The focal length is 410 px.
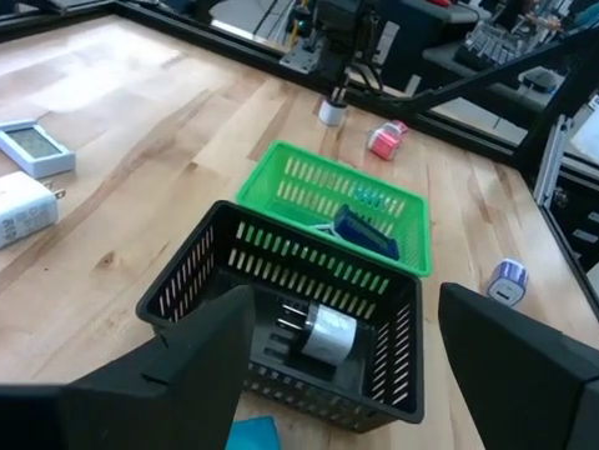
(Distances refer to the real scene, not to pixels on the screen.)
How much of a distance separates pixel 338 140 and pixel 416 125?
7.51 inches

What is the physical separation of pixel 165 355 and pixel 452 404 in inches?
10.40

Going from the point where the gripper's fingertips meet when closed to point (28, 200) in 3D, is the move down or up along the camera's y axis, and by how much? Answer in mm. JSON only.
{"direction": "up", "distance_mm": 36}

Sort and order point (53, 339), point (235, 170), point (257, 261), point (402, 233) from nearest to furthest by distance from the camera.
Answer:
1. point (53, 339)
2. point (257, 261)
3. point (402, 233)
4. point (235, 170)

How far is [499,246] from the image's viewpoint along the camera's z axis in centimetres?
46.0

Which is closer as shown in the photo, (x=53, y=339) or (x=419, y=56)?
(x=53, y=339)

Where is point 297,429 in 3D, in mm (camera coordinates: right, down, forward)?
(-1, 118, 231)

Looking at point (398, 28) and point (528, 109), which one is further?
point (398, 28)

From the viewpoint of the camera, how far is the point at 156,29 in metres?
0.66

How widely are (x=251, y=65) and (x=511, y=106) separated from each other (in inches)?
22.14

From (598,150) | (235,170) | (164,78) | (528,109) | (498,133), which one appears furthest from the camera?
(598,150)

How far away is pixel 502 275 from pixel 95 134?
1.344 ft

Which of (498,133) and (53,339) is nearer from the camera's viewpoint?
(53,339)

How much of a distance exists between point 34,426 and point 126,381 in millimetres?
22

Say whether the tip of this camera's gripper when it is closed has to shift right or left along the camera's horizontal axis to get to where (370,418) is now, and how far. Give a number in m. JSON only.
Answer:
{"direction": "right", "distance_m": 0.024}

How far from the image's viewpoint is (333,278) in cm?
29.0

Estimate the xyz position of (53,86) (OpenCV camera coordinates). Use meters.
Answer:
(-0.261, -0.146, 0.435)

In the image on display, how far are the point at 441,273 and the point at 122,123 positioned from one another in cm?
35.6

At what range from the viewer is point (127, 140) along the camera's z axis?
40.2 cm

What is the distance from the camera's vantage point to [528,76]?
0.93 m

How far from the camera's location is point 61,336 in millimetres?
233

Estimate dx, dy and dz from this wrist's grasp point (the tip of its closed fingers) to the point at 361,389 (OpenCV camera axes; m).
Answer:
(0.027, 0.087, 0.151)

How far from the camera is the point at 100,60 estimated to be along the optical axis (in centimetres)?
51.4

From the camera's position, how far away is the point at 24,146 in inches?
13.03

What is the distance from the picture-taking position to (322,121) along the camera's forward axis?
578 mm

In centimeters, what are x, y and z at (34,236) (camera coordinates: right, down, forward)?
(-18.2, 0.8, 28.1)

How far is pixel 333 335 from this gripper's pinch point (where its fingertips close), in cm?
15.2
